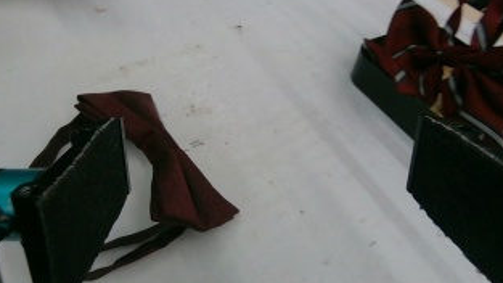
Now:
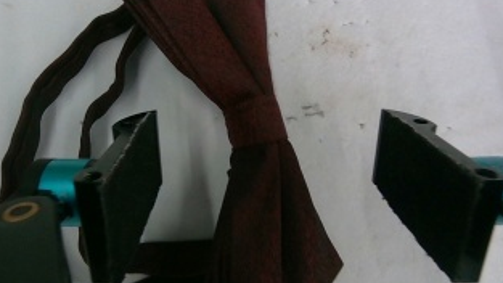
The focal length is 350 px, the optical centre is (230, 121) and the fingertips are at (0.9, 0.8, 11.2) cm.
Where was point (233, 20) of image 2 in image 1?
[136, 105]
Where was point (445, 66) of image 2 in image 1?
[262, 103]
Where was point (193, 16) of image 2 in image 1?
[113, 105]
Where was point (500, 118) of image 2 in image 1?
[299, 117]
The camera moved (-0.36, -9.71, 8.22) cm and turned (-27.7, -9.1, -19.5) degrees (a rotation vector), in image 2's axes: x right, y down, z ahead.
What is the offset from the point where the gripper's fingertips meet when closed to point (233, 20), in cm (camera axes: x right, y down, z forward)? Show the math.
Match in image 1: (136, 105)
Lens distortion: small
Without the rotation = (136, 105) rotated by (27.7, 9.1, 19.5) degrees = (227, -105)
Disparity in y = -105 − 20 = -125 px
Pixels from centre = -105 − 121 = -226 px
Depth = (focal length × move down − pixels from centre × move ahead) ÷ disparity = (350 × (-9.71) − (-226) × 8.22) ÷ (-125) = (-3398.5 − (-1857.72)) ÷ (-125) = -1540.78 ÷ (-125) = 12.3 cm
Right of the camera = (x − centre x) × depth ÷ focal length = (233 − 230) × 12.3 ÷ 350 = 0.1 cm
Down from the camera = (y − centre y) × depth ÷ focal length = (20 − 121) × 12.3 ÷ 350 = -3.5 cm
From the fingertips = (right, down, depth) − fingertips = (0.1, -3.5, 12.3) − (0.9, 0.8, 11.2) = (-0.8, -4.3, 1.1) cm
Would closing now pinch that exact spot? no
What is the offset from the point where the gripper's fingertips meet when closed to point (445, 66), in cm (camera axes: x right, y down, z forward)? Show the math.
Match in image 1: (262, 103)
Lens distortion: small
Without the rotation = (262, 103) rotated by (27.7, 9.1, 19.5) degrees = (366, -61)
Disparity in y = -61 − 66 = -127 px
Pixels from centre = -61 − 121 = -182 px
Depth = (focal length × move down − pixels from centre × move ahead) ÷ disparity = (350 × (-9.71) − (-182) × 8.22) ÷ (-127) = (-3398.5 − (-1496.04)) ÷ (-127) = -1902.46 ÷ (-127) = 15.0 cm
Right of the camera = (x − centre x) × depth ÷ focal length = (445 − 230) × 15.0 ÷ 350 = 9.2 cm
Down from the camera = (y − centre y) × depth ÷ focal length = (66 − 121) × 15.0 ÷ 350 = -2.4 cm
From the fingertips = (right, down, depth) − fingertips = (9.2, -2.4, 15.0) − (0.9, 0.8, 11.2) = (8.3, -3.2, 3.8) cm
Would closing now pinch that exact spot? no
